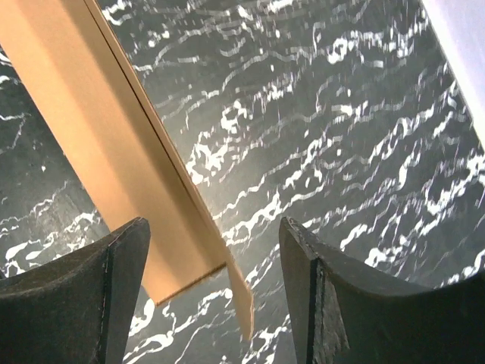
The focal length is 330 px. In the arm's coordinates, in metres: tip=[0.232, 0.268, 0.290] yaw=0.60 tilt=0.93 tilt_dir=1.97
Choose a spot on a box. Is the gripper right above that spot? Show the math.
Box: at (55, 37)
Where the gripper would land: (185, 213)
Offset right in the picture ≈ -0.085 m
Offset up in the picture ≈ 0.115 m
Picture right, in the arm's axes = (cos(yaw), sin(yaw)) = (cos(0.60), sin(0.60)) = (0.825, 0.565)
Picture up, in the arm's axes = (-sin(yaw), cos(yaw)) = (-0.565, 0.825)
Move = offset right × picture right + offset up × picture up = -0.085 × (0.825, 0.565) + 0.115 × (-0.565, 0.825) = (-0.135, 0.047) m
New position = tip + move = (0.232, 0.268) + (-0.135, 0.047) = (0.097, 0.315) m
Length of the move = √((-0.135)² + 0.047²) = 0.143 m
Lined up (within 0.02 m)? 0.143 ≥ 0.02, so no
